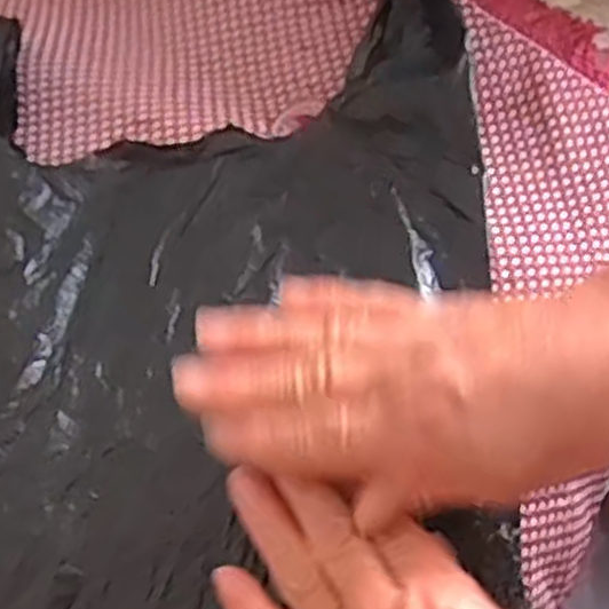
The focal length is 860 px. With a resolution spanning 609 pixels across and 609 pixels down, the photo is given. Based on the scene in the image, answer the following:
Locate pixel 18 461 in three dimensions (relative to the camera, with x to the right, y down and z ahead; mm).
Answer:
(-121, 69, 377)

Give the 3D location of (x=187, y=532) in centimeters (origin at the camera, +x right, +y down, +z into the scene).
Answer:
(-4.9, 9.7, 36.0)

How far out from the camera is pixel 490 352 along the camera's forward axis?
0.975ft

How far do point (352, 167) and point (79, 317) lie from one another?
0.14 meters

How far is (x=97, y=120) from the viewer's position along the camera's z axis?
0.47 metres

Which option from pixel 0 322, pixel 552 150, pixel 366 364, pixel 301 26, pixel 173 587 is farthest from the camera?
pixel 301 26

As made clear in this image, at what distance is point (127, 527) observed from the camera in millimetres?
364

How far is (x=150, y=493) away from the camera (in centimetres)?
37.0

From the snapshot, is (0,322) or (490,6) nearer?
(0,322)

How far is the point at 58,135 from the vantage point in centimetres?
46.8

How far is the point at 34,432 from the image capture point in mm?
383

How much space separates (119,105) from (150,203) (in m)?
0.07

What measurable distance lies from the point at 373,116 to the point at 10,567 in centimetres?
26.0

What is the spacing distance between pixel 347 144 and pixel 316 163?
0.02 m

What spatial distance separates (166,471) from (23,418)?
6.6 cm

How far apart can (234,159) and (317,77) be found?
8.3 centimetres

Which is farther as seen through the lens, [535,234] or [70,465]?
[535,234]

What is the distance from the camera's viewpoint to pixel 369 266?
406 mm

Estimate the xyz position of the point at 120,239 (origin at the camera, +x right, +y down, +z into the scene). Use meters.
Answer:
(-0.083, -0.027, 0.420)

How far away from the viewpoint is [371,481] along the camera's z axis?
11.85 inches

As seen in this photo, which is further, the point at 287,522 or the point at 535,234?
the point at 535,234

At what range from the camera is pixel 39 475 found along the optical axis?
374mm

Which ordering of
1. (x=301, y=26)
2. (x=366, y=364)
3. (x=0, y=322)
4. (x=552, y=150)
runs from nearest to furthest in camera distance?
(x=366, y=364), (x=0, y=322), (x=552, y=150), (x=301, y=26)
